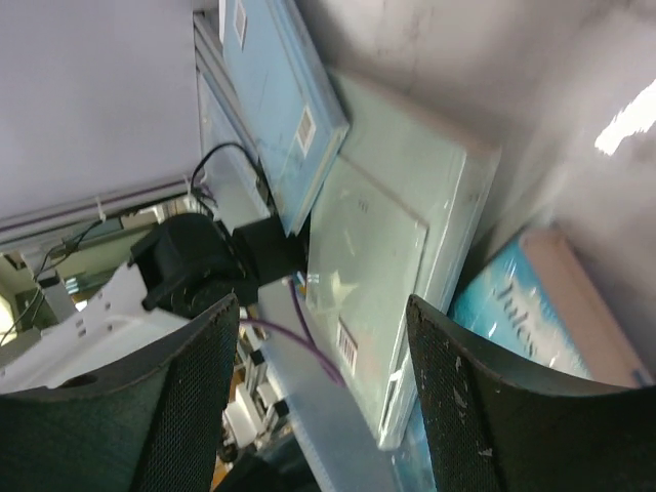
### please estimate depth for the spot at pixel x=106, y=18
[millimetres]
About 440mm.

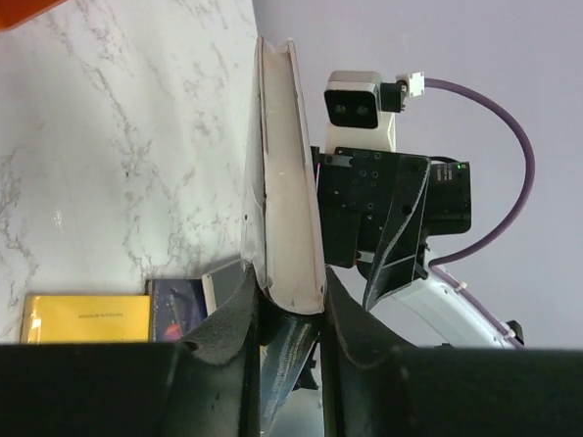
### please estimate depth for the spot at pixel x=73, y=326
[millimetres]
About 411mm.

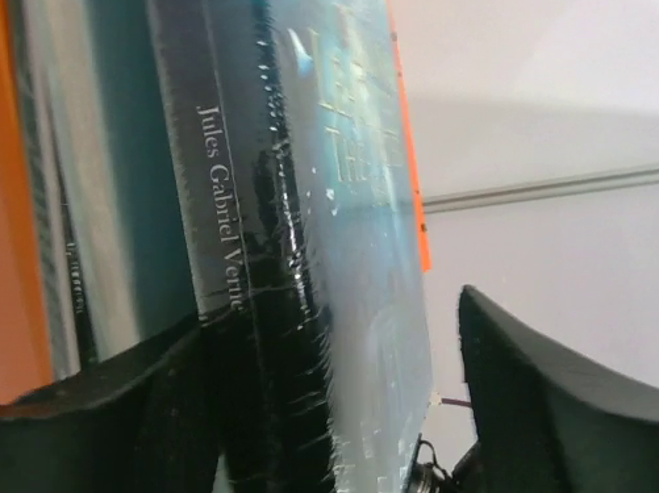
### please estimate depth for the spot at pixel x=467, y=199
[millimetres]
About 1041mm.

